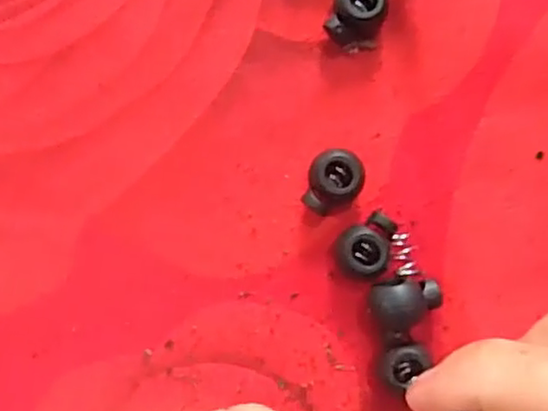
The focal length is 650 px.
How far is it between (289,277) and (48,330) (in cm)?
7.1

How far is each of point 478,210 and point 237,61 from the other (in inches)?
3.21

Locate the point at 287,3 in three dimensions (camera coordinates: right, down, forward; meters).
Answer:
(0.004, -0.061, 0.193)

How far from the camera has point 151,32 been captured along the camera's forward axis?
192mm

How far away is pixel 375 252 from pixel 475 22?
7.2 cm

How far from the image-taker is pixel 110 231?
7.47 inches

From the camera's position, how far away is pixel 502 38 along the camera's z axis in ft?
0.61

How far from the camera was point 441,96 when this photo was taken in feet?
0.62

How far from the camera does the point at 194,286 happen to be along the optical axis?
19.0cm

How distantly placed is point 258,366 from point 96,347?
0.154 feet

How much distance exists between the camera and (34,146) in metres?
0.19

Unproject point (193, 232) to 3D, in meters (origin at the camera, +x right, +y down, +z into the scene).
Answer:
(-0.024, 0.008, 0.190)

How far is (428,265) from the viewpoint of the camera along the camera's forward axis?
0.618ft

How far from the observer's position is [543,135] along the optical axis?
0.614ft

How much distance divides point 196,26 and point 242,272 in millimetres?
75

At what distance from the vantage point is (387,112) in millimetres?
192

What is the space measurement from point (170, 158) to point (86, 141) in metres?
0.03

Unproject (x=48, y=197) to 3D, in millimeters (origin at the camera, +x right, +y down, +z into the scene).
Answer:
(-66, -2, 188)
